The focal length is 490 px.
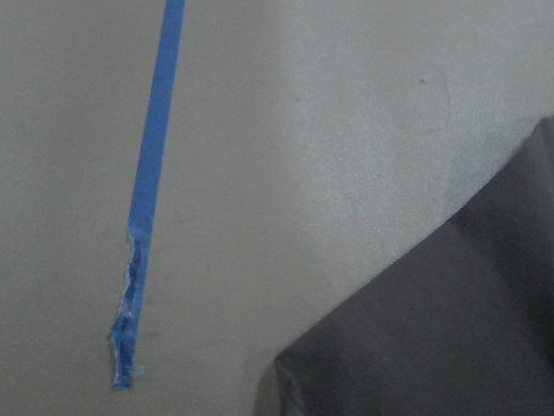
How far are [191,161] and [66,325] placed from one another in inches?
3.20

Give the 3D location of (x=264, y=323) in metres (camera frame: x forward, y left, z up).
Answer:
(0.182, 0.005, -0.043)

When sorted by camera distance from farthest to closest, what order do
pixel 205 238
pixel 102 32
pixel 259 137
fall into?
pixel 102 32 → pixel 259 137 → pixel 205 238

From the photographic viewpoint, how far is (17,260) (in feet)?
0.614

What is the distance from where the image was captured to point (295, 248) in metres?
0.196

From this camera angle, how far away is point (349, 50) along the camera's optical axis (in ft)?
0.799

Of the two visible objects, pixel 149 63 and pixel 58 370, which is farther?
pixel 149 63

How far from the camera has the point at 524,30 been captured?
25.7cm

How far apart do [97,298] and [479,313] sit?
0.473ft

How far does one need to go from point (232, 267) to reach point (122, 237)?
0.046m

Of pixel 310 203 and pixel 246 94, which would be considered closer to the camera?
pixel 310 203

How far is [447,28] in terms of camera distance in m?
0.254

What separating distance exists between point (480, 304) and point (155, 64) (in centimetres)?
17.7

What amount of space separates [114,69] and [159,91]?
0.085ft

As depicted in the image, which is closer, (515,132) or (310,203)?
(310,203)

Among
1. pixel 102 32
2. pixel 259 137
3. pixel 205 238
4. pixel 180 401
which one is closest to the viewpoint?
pixel 180 401

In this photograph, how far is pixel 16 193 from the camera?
0.200 meters

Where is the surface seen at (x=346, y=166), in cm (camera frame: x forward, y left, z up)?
(21.4, -3.0, 1.8)

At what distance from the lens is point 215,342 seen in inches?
7.02

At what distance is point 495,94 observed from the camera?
0.776ft

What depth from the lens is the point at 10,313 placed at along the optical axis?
0.178 m

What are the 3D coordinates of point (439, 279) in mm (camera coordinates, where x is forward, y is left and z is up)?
(195, -64, -28)

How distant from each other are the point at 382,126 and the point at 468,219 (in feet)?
0.181
